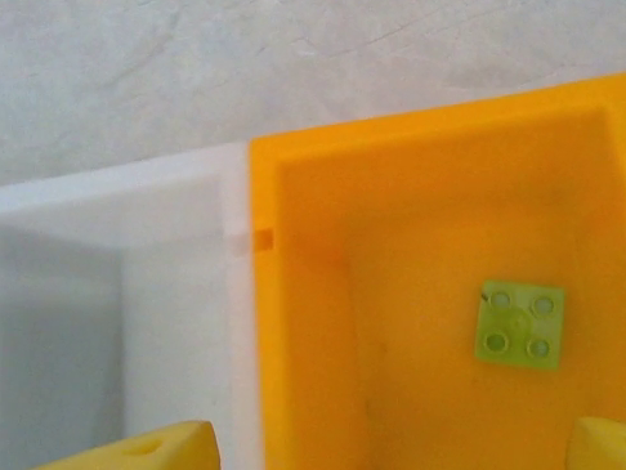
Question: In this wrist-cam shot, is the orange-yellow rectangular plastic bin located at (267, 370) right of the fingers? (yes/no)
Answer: No.

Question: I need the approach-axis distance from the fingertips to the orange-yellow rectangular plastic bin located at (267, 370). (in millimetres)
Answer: Still 53 mm.

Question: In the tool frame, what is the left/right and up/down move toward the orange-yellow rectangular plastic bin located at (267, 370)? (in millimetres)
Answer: In the tool frame, pointing the fingers straight at the orange-yellow rectangular plastic bin located at (267, 370) calls for a shift of 36 mm left and 25 mm down.

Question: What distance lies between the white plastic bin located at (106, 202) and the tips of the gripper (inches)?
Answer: About 5.7 in from the white plastic bin located at (106, 202).

